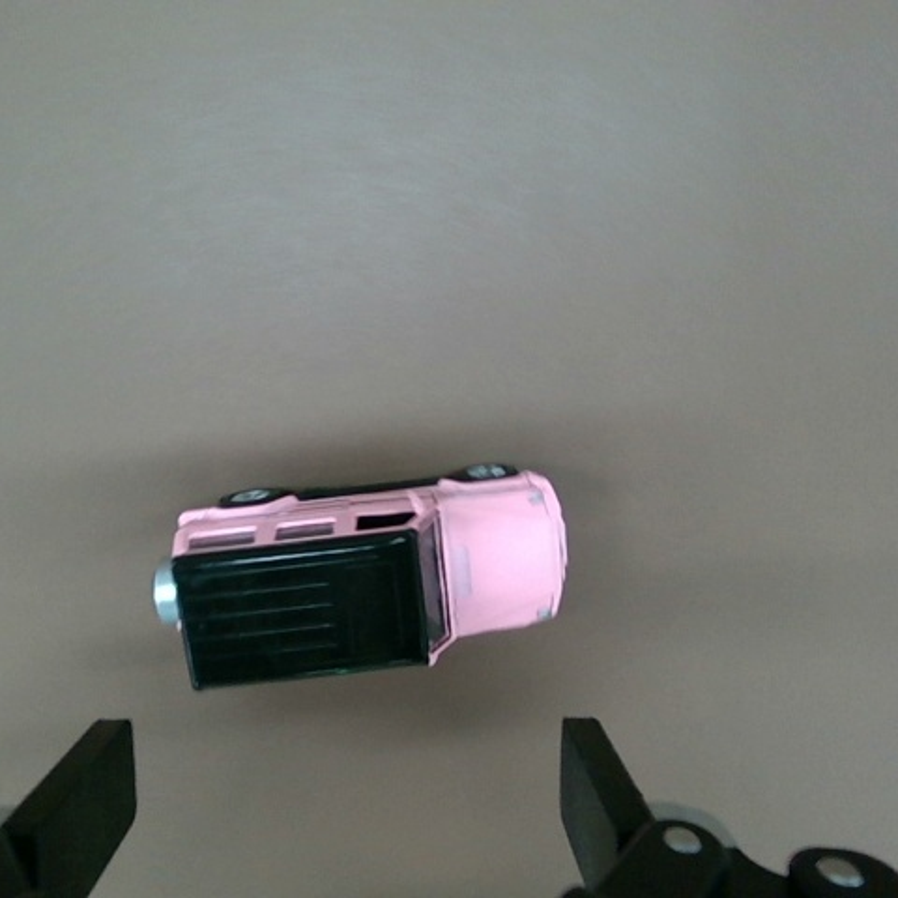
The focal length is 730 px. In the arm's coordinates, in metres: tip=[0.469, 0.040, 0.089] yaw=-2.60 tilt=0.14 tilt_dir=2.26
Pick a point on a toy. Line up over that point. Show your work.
Toy: at (369, 582)
Spot straight below the gripper: (355, 643)
Error right in the picture: about 0.005 m
Error up in the picture: about 0.018 m
Picture right, in the arm's axes = (cos(yaw), sin(yaw)) = (cos(-2.60), sin(-2.60)) = (-0.857, -0.516)
Picture up, in the arm's axes = (-sin(yaw), cos(yaw)) = (0.516, -0.857)
Move = error right * picture right + error up * picture up = 0.005 * (-0.857, -0.516) + 0.018 * (0.516, -0.857) = (0.005, -0.018) m
New position = tip + move = (0.469, 0.040) + (0.005, -0.018) = (0.474, 0.022) m
Length of the move = sqrt(0.005^2 + (-0.018)^2) = 0.019 m
Lined up before moving (within 0.02 m)? 0.019 < 0.02, so yes
